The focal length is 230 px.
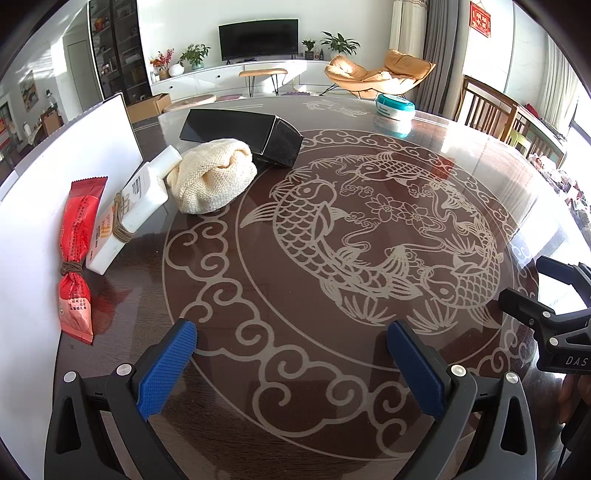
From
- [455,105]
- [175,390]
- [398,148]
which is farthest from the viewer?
[455,105]

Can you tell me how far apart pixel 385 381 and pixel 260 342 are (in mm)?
70

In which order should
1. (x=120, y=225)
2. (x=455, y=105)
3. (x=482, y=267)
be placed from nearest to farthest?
1. (x=120, y=225)
2. (x=482, y=267)
3. (x=455, y=105)

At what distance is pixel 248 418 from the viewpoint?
89 mm

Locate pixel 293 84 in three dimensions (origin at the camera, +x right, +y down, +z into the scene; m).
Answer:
(0.040, -1.953, 2.057)

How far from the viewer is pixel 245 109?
32.9cm

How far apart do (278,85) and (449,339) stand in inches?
109.42

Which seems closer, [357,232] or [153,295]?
[153,295]

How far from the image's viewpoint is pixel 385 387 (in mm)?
97

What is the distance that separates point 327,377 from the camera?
0.102m

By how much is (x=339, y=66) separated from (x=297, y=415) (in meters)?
2.231

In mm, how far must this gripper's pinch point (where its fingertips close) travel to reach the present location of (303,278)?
24

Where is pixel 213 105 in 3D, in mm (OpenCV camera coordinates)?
(-151, -299, 363)

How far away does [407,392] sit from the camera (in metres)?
0.093

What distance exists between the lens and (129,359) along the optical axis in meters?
0.102

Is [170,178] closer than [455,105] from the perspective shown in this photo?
Yes

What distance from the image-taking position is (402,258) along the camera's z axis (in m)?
0.144

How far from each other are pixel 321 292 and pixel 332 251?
3.1 cm

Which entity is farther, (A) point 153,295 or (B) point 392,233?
(B) point 392,233

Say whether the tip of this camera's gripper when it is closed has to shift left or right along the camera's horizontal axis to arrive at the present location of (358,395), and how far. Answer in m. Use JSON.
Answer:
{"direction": "right", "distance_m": 0.035}

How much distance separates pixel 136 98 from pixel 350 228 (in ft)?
11.262

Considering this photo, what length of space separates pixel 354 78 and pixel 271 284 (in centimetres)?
177.0

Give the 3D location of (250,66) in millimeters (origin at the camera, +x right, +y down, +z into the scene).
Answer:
(-435, -2100, 1846)

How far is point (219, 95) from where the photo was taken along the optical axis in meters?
2.100

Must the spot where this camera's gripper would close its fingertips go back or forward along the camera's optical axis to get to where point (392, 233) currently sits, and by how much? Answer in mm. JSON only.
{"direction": "forward", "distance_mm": 27}

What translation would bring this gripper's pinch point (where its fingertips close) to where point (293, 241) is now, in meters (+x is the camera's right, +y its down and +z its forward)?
(0.003, -0.045, 0.023)

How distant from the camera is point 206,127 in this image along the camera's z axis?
16.8 centimetres
